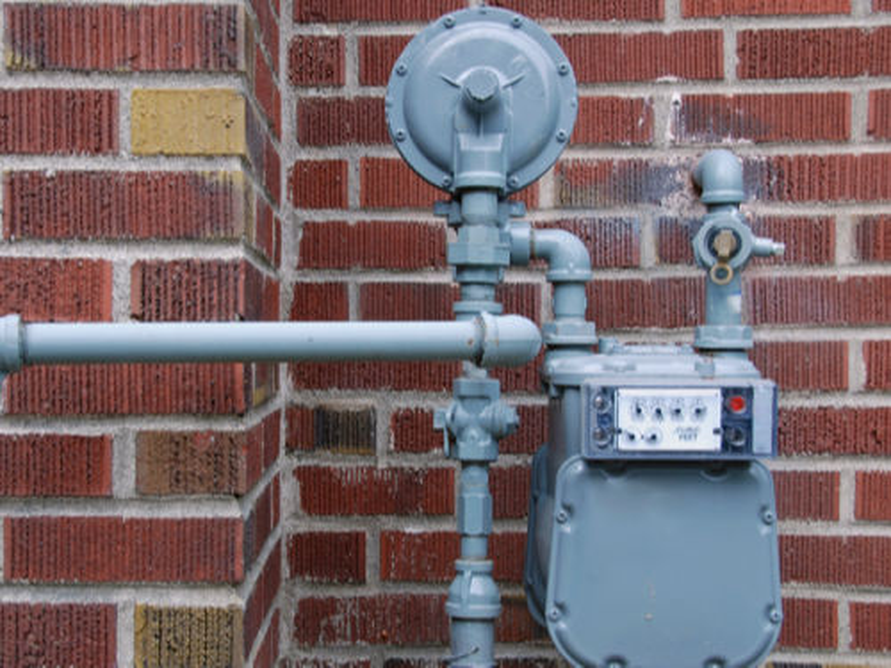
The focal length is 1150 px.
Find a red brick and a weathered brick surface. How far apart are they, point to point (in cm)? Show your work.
Red brick: pixel (770, 227), depth ≈ 119.5 cm
Weathered brick surface: pixel (122, 549), depth ≈ 100.7 cm
Difference in the image plane ≈ 69.1 cm
Depth difference = 119.5 - 100.7 = 18.8 cm
Straight-line distance = √(difference in the image plane² + depth difference²) = √(69.1² + 18.8²) = 71.6 cm
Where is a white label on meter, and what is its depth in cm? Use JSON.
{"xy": [669, 421], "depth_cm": 95.7}
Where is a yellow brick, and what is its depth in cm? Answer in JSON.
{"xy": [188, 122], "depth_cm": 101.7}
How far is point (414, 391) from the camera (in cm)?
120.9
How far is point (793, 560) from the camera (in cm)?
118.6
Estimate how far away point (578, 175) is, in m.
1.21
